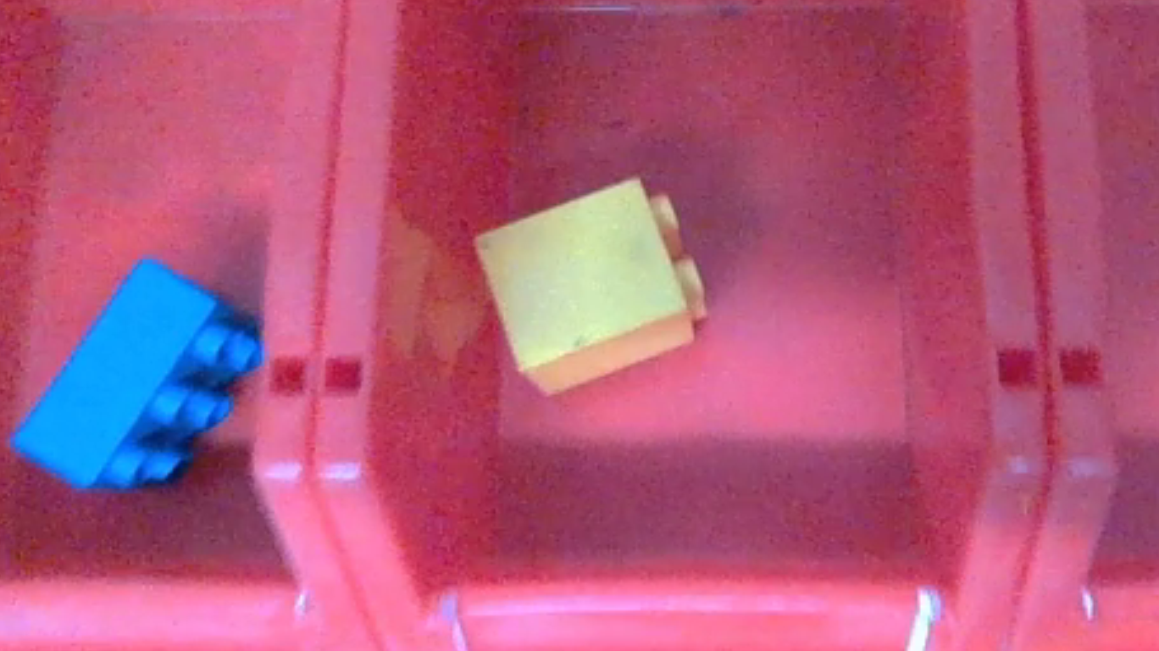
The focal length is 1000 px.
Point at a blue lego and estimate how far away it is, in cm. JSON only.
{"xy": [143, 385], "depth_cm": 21.2}
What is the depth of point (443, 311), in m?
0.199
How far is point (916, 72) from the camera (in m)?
0.223
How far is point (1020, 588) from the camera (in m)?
0.179
